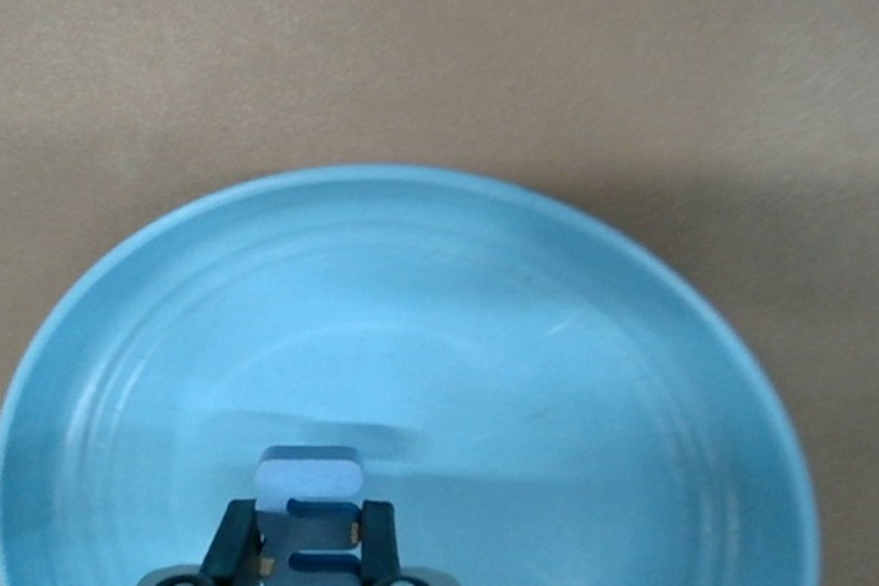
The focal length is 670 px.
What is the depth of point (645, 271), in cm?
13.6
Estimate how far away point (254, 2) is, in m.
0.16
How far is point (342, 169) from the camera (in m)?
0.14
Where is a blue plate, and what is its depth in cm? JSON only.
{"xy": [576, 442], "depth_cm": 17.0}
